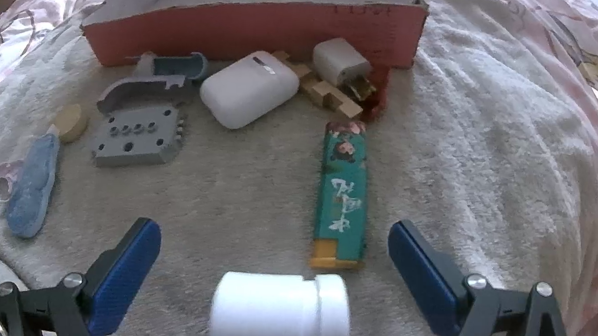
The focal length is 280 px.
> What width must the gripper clear to close on the white rounded plastic case at (250,94)?
About 0.053 meters
> Compute the depth of the cream towelling blanket at (467,149) in camera coordinates.
About 0.139 meters
> What is the Euclidean distance between the small white plug-like block at (339,63) and the cream towelling blanket at (467,149)?
About 0.095 meters
